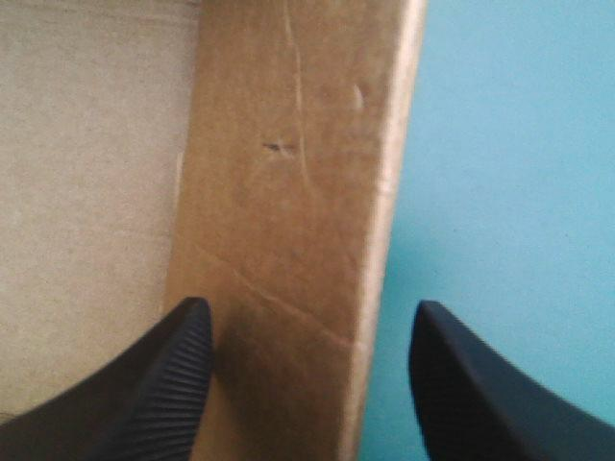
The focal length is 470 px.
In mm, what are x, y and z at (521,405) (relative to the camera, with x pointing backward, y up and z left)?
(-75, -31, -34)

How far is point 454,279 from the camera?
18.3 cm

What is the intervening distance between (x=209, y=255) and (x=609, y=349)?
0.505ft

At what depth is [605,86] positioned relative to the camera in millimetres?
174

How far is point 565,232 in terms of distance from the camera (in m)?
0.179

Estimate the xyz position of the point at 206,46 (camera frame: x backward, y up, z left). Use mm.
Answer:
(-164, 55, 34)

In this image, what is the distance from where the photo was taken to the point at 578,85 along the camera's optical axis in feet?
0.573

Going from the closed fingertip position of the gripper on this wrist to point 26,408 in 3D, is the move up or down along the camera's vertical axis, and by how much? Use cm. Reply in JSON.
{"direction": "down", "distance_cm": 4.8}

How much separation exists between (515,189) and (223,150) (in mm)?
110

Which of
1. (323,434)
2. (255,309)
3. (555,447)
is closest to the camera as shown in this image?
(555,447)

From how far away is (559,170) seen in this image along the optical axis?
0.177 metres

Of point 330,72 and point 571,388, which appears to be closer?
point 330,72

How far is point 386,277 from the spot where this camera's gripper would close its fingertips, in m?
0.069

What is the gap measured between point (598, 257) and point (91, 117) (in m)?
0.198

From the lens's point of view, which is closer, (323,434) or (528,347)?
(323,434)

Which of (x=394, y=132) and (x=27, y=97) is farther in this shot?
(x=27, y=97)

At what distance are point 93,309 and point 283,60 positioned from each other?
13.2 centimetres

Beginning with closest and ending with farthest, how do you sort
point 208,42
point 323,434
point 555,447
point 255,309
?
1. point 555,447
2. point 323,434
3. point 255,309
4. point 208,42

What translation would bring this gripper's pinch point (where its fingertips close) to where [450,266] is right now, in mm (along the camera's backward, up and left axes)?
(-60, 10, -54)

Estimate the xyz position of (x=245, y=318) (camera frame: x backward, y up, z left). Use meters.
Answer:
(-0.118, -0.027, 0.015)

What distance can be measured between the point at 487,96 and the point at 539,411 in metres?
0.130

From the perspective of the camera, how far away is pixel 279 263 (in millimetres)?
106

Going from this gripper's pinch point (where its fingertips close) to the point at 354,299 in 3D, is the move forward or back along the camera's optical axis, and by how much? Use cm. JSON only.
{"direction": "back", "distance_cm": 3.9}

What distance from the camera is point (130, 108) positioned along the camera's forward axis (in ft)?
0.594

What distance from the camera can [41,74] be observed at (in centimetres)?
18.1

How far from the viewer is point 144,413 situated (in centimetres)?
7.6
